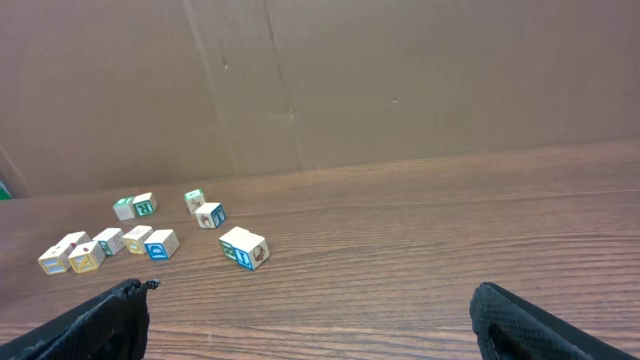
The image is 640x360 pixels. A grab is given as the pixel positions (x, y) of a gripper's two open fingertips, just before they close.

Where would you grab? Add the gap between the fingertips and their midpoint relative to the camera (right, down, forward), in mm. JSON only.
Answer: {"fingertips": [[148, 266], [181, 233]], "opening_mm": 75, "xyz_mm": [-219, 102, 468]}

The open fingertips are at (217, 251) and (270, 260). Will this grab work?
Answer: Yes

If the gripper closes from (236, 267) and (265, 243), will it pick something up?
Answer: Yes

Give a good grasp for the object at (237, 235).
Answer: [[227, 272], [267, 237]]

